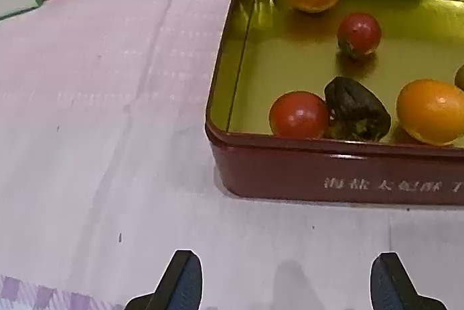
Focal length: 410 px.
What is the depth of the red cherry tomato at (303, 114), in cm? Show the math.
True size ≈ 2.9 cm
Edge pixels: (269, 114), (328, 114)
Apparent size = 328 - 269 = 59 px
Depth = focal length * true size / apparent size = 410 * 2.9 / 59 = 20.2 cm
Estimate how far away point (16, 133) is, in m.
0.236
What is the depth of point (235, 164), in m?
0.182
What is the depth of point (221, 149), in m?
0.176
